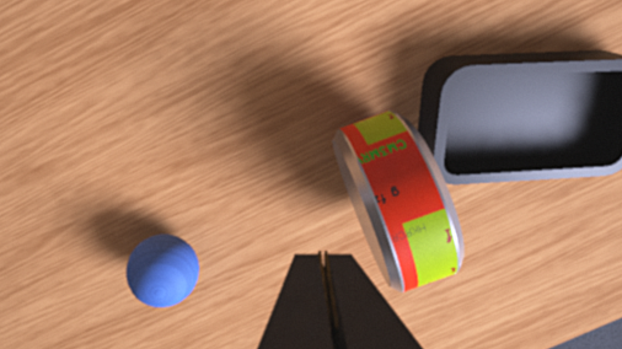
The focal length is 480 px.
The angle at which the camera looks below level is 63 deg.
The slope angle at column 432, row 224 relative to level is 14 deg.
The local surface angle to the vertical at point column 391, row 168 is 40 deg.
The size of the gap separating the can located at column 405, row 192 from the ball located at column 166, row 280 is 9 centimetres.
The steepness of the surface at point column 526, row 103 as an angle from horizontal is 0 deg.
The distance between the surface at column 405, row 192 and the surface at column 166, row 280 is 13 centimetres.
